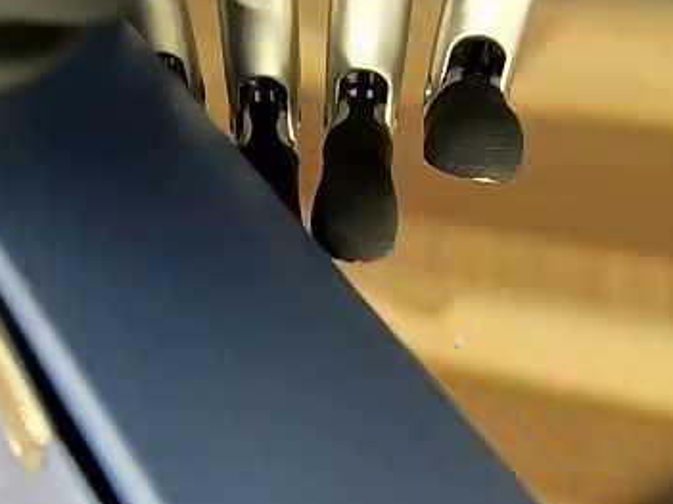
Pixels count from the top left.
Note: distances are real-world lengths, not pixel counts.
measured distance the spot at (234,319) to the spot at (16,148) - 1.6 inches
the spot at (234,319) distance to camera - 3.3 inches
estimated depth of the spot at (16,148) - 3.1 inches
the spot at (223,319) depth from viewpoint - 3.3 inches
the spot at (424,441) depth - 3.4 inches
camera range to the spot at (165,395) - 3.0 inches
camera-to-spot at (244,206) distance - 3.6 inches
